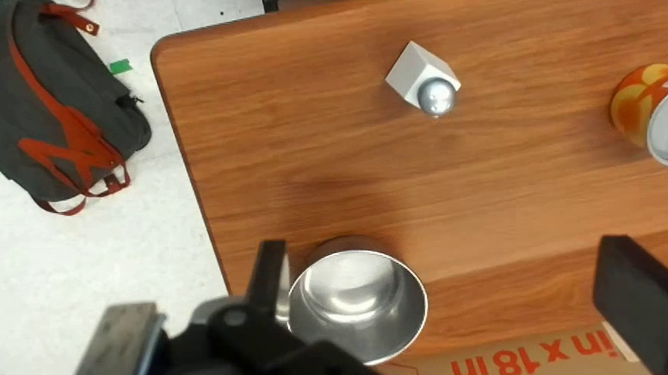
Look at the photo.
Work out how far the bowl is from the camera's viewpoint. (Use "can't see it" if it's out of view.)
Roughly 542 millimetres.
